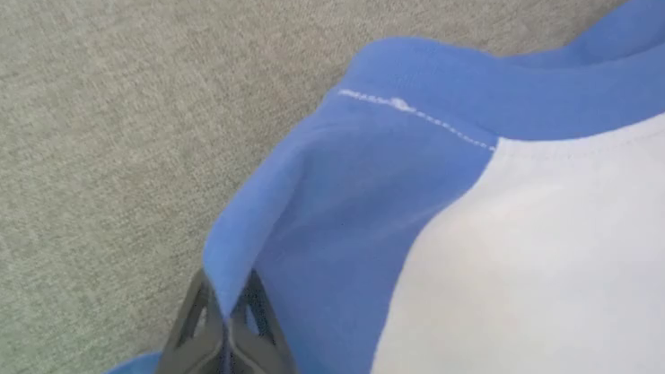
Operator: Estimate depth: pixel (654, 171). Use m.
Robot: I'd say 0.151 meters.
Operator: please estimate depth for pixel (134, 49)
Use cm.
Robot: It's about 12.5 centimeters away.
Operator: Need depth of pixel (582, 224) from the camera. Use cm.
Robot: About 14.0 centimeters from the camera.
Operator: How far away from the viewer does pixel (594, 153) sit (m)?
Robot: It's 0.146 meters away.
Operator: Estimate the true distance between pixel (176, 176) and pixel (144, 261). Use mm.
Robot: Just about 25 millimeters.
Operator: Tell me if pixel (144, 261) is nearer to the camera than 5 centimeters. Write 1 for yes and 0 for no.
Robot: 0
